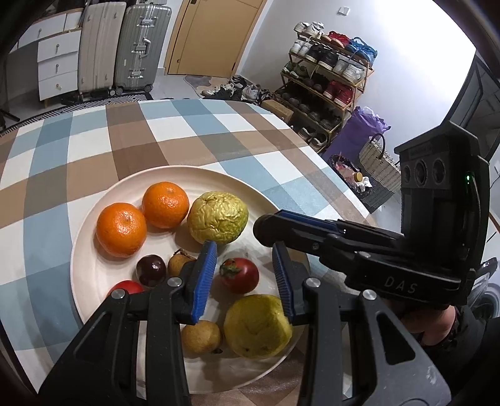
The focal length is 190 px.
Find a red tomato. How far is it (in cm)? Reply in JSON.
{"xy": [240, 275], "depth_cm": 14.3}
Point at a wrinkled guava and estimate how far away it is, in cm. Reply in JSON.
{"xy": [218, 217], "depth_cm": 16.2}
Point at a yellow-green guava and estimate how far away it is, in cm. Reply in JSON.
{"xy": [257, 326], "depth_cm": 10.7}
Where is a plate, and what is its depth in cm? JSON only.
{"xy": [94, 275], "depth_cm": 11.7}
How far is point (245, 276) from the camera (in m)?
0.14
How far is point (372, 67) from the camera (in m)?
1.21
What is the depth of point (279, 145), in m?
0.40
